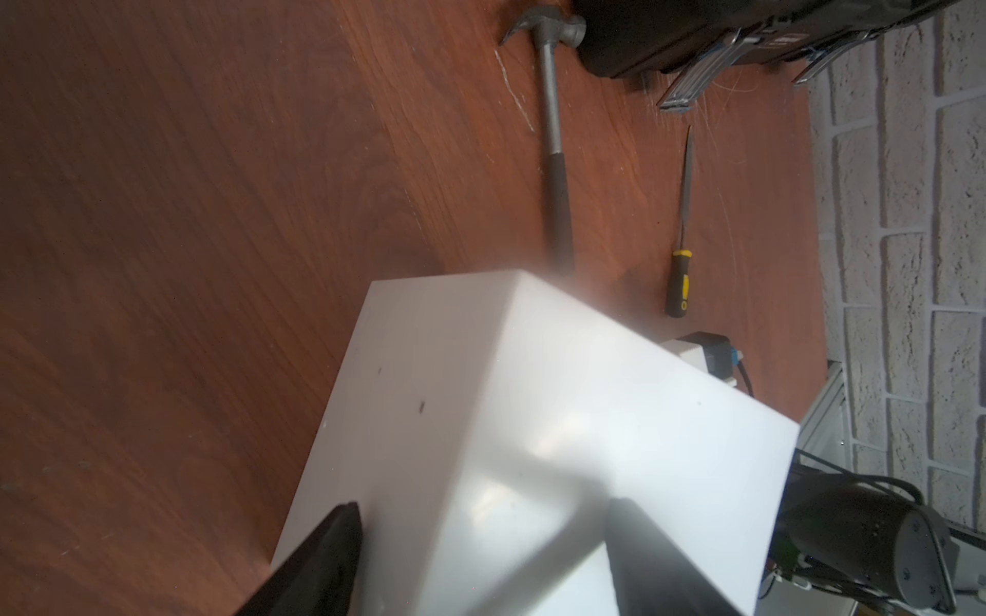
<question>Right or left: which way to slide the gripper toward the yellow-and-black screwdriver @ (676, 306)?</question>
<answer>right</answer>
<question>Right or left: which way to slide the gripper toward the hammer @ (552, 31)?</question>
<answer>right</answer>
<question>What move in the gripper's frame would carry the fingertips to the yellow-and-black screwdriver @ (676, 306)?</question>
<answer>18.3 cm right, 5.7 cm down, 23.7 cm forward</answer>
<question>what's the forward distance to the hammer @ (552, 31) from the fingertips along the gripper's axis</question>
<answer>22.1 cm</answer>
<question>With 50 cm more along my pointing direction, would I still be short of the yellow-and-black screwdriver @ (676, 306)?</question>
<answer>no</answer>
